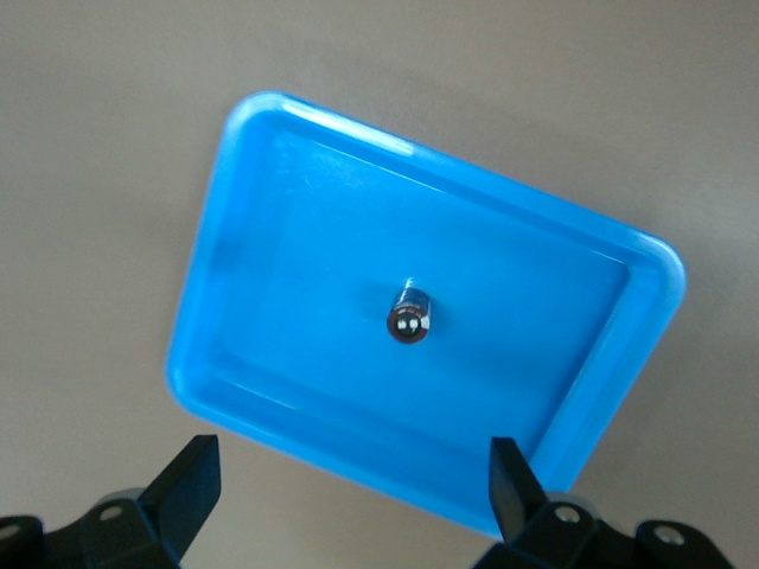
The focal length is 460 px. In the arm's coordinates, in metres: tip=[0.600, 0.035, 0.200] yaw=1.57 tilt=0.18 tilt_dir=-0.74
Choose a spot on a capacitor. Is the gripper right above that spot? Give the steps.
Capacitor: pixel (409, 319)
Spot straight below the gripper: (396, 329)
Error right in the picture ≈ 0.009 m
Error up in the picture ≈ 0.007 m
Picture right, in the arm's axes = (cos(yaw), sin(yaw)) = (cos(1.57), sin(1.57)) = (0.001, 1.000)
Picture up, in the arm's axes = (-sin(yaw), cos(yaw)) = (-1.000, 0.001)
Move = error right · picture right + error up · picture up = 0.009 · (0.001, 1.000) + 0.007 · (-1.000, 0.001) = (-0.007, 0.009) m
Goal = tip + move = (0.600, 0.035) + (-0.007, 0.009) = (0.593, 0.044) m
Distance to move = √((-0.007)² + 0.009²) = 0.011 m
Lined up (within 0.02 m)? 0.011 < 0.02, so yes
